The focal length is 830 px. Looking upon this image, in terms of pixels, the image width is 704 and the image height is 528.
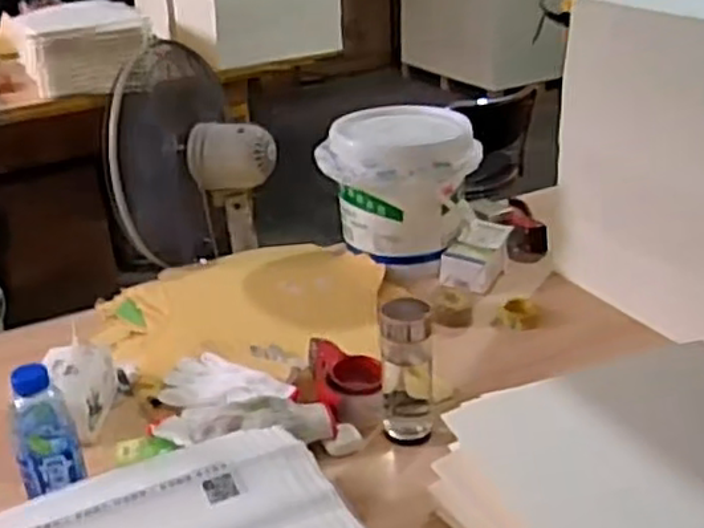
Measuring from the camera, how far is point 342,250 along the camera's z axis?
150.3cm

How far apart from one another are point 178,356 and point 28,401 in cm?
35.4

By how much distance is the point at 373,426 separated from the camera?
3.561 ft

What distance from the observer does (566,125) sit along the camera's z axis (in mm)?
1350

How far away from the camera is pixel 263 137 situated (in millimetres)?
1480

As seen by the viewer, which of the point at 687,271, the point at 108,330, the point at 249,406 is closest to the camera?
the point at 249,406

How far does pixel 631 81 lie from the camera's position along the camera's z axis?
121.7 centimetres

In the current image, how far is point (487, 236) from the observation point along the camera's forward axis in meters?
1.43

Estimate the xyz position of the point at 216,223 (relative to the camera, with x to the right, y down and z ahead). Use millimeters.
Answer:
(-258, -77, 1578)

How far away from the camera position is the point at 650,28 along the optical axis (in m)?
1.18

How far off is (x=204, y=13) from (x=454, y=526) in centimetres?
219.6

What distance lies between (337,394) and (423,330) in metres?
0.17

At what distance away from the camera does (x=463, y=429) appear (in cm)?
92.7

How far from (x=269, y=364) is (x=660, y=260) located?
0.59 metres

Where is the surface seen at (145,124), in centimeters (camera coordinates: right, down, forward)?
(-38.1, -25.7, 151.9)

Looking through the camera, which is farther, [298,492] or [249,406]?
[249,406]

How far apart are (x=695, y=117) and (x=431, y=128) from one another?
440 mm

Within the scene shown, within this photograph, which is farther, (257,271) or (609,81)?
(257,271)

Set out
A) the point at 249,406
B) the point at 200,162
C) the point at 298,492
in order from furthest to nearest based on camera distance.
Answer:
the point at 200,162
the point at 249,406
the point at 298,492

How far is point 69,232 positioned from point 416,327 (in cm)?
200.8

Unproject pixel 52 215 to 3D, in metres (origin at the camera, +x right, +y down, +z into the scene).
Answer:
(-0.984, -0.159, 2.700)

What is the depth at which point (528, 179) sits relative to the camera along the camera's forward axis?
7.624ft

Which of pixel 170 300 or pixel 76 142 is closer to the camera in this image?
pixel 170 300
